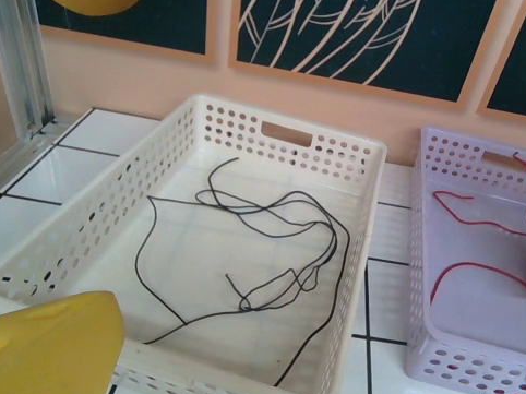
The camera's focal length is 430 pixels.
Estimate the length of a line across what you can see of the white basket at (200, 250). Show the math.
True size ≈ 25.0 cm
Edge pixels: (56, 213), (357, 296)
Size in pixels = √((357 − 56)² + (296 − 213)²) = 312 px
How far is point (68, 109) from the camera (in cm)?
62.6
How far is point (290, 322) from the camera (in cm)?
39.4
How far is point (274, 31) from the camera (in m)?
0.554
